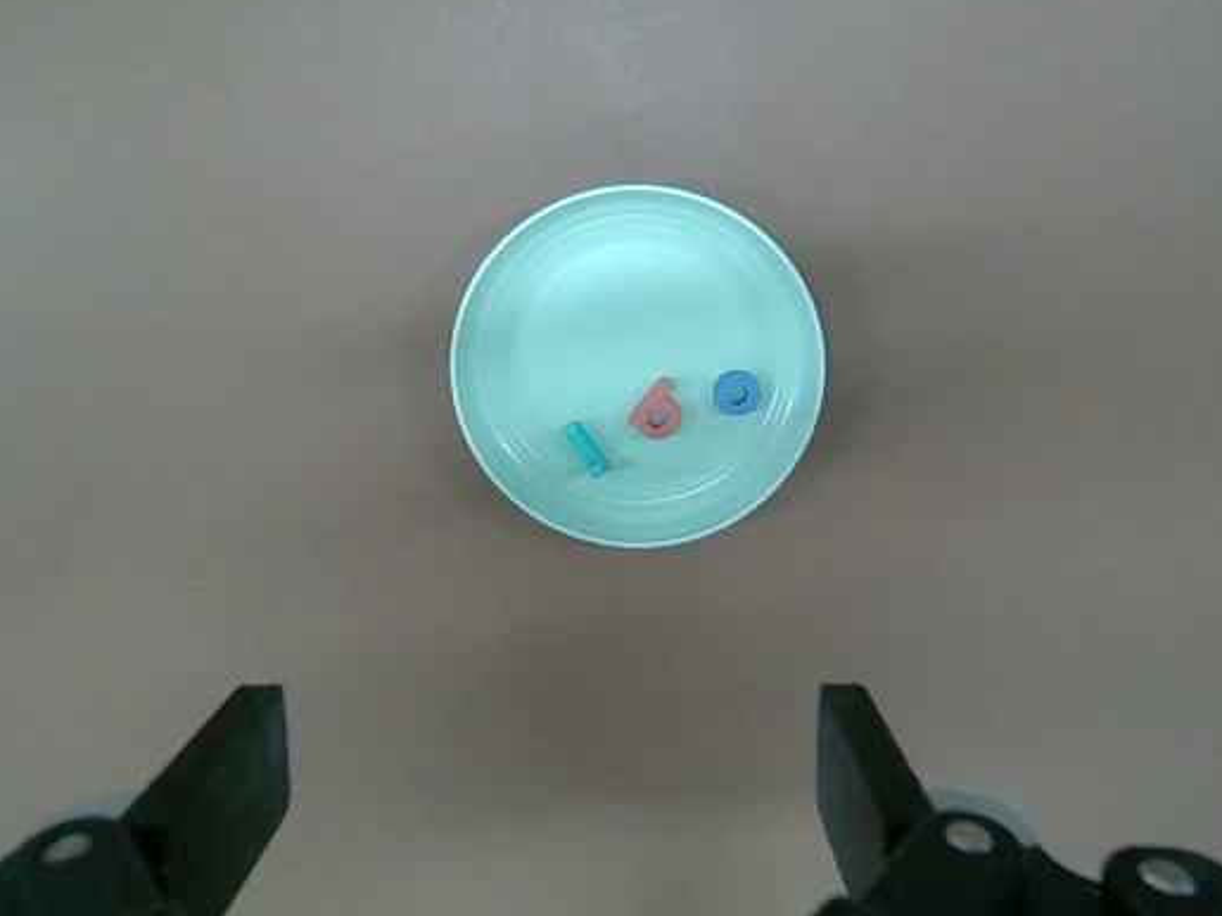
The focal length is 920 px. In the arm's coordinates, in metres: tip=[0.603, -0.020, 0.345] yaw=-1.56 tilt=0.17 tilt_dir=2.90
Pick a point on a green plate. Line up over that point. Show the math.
Green plate: at (629, 288)
Where the gripper would land: (620, 310)
Error right in the image ≈ 0.006 m
Error up in the image ≈ 0.013 m
Image right, in the arm's axes = (cos(yaw), sin(yaw)) = (cos(-1.56), sin(-1.56)) = (0.011, -1.000)
Image up, in the arm's axes = (-sin(yaw), cos(yaw)) = (1.000, 0.011)
Move = error right · image right + error up · image up = 0.006 · (0.011, -1.000) + 0.013 · (1.000, 0.011) = (0.013, -0.006) m
Target = tip + move = (0.603, -0.020) + (0.013, -0.006) = (0.616, -0.026) m
Distance to move = √(0.013² + (-0.006)²) = 0.014 m
Lined up to begin with (within 0.02 m)? 0.014 < 0.02, so yes
